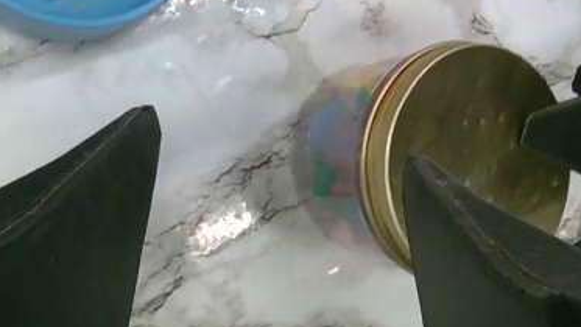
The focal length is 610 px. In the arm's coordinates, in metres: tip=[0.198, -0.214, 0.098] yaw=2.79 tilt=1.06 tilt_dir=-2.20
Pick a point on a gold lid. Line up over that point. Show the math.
Gold lid: pixel (458, 103)
Where the gripper would land: (180, 171)
Error right in the image ~ 0.074 m
Error up in the image ~ 0.022 m
Image right, in the arm's axes = (cos(yaw), sin(yaw)) = (cos(2.79), sin(2.79)) = (-0.939, 0.344)
Image up, in the arm's axes = (-sin(yaw), cos(yaw)) = (-0.344, -0.939)
Move = error right * image right + error up * image up = 0.074 * (-0.939, 0.344) + 0.022 * (-0.344, -0.939) = (-0.077, 0.005) m
Target = tip + move = (0.198, -0.214) + (-0.077, 0.005) = (0.121, -0.209) m
Length of the move = sqrt((-0.077)**2 + 0.005**2) = 0.077 m
Already lined up (within 0.02 m)? 0.077 >= 0.02, so no
